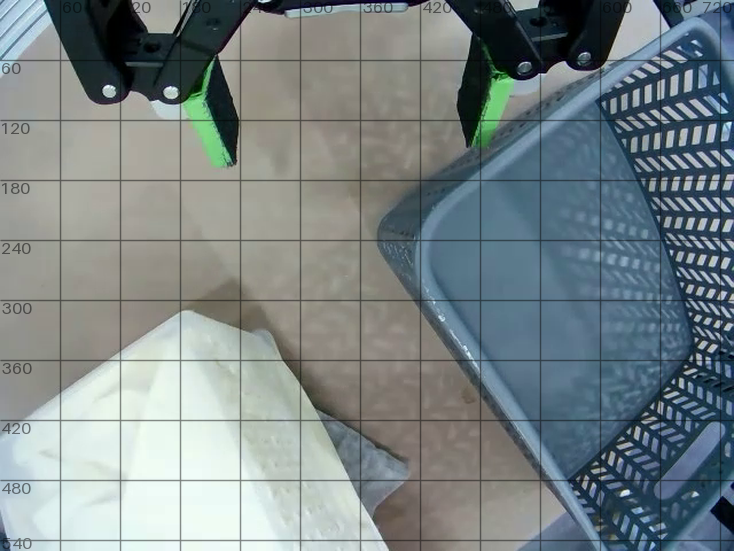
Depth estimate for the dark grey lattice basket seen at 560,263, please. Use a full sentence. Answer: The depth of the dark grey lattice basket seen at 560,263 is 0.275 meters.
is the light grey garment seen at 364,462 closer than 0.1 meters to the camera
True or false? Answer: False
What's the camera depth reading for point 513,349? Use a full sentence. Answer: Point 513,349 lies at roughly 0.278 meters from the camera.
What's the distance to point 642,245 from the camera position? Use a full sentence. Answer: Point 642,245 lies at roughly 0.287 meters from the camera.
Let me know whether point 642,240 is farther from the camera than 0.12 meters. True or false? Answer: True
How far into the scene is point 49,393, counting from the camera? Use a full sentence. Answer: From the lens, point 49,393 is about 0.228 meters away.
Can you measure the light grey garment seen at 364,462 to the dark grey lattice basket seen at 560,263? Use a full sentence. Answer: The real-world distance between the light grey garment seen at 364,462 and the dark grey lattice basket seen at 560,263 is approximately 0.192 meters.
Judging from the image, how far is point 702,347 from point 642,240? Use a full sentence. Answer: Taking depth into account, point 702,347 and point 642,240 are 0.137 meters apart.
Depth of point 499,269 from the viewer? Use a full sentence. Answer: The camera sees point 499,269 at a depth of 0.268 meters.
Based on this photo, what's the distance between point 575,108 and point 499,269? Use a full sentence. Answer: A string stretched from point 575,108 to point 499,269 would measure 0.148 meters.
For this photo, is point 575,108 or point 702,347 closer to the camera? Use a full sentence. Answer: Of point 702,347 and point 575,108, the one nearer the lens is point 575,108.
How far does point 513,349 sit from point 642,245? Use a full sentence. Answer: The estimated distance from point 513,349 to point 642,245 is 0.143 meters.
